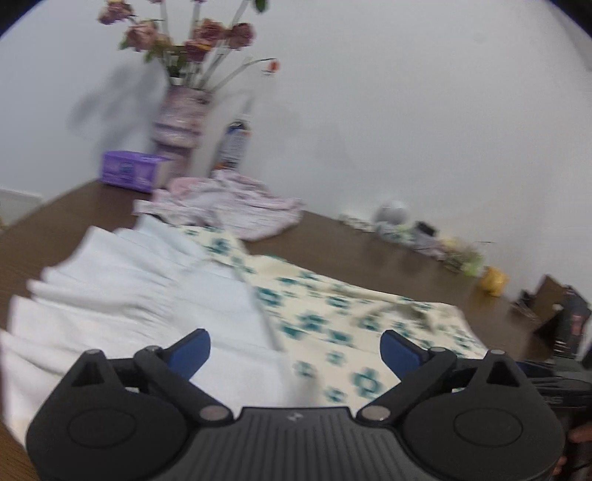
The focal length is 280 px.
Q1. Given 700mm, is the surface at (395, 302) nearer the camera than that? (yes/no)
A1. yes

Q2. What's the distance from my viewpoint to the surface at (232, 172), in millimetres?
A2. 624

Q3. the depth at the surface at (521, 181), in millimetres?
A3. 896

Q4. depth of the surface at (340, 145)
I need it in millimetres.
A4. 742

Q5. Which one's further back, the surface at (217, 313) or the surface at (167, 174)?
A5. surface at (167, 174)

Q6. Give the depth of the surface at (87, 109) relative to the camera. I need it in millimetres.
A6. 528

